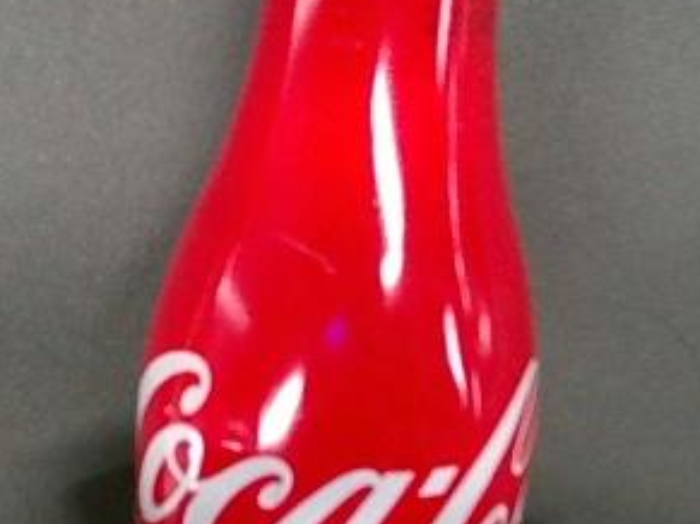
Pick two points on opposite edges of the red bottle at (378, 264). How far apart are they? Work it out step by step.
True span ≈ 4.4 cm
Endpoints: (173, 259), (524, 268)
Span in the image = √((524 - 173)² + (268 - 259)²) = 351 px
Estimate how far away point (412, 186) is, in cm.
10.5
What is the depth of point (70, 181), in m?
0.141
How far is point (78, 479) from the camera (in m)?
0.152
